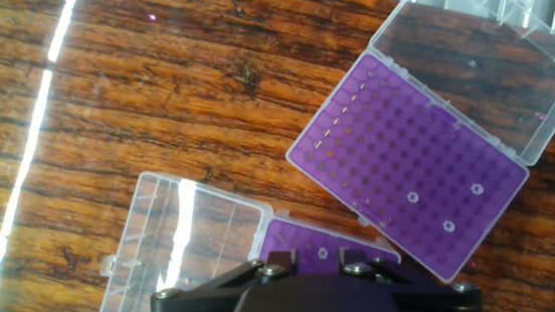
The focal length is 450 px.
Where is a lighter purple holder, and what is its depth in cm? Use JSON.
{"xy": [400, 160], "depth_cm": 26.9}
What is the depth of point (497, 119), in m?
0.31
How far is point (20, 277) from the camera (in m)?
0.31
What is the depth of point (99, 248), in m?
0.31
